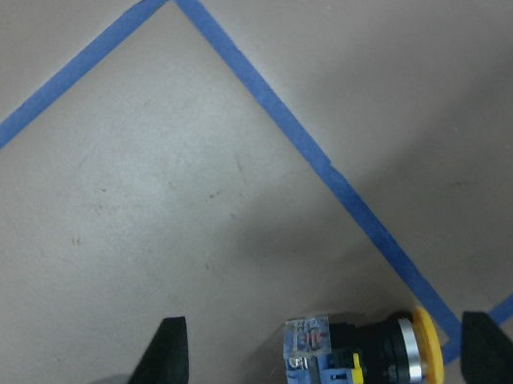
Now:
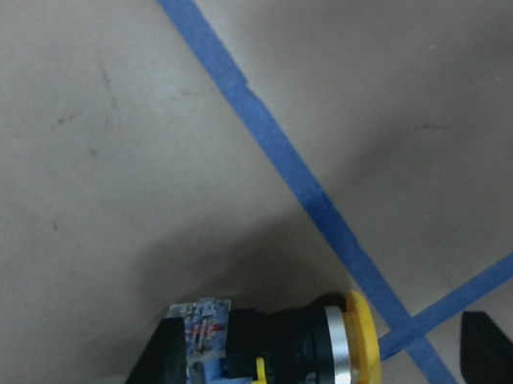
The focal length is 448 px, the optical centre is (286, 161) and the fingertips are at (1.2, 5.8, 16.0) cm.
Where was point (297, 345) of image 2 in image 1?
[380, 345]
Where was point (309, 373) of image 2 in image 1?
[390, 365]
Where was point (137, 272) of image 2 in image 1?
[262, 297]
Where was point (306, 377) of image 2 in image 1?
[389, 368]
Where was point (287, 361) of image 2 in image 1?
[375, 357]
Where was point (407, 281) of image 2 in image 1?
[459, 300]
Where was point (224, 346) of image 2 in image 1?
[329, 346]
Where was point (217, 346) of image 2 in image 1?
[324, 346]
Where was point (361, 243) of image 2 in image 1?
[421, 271]
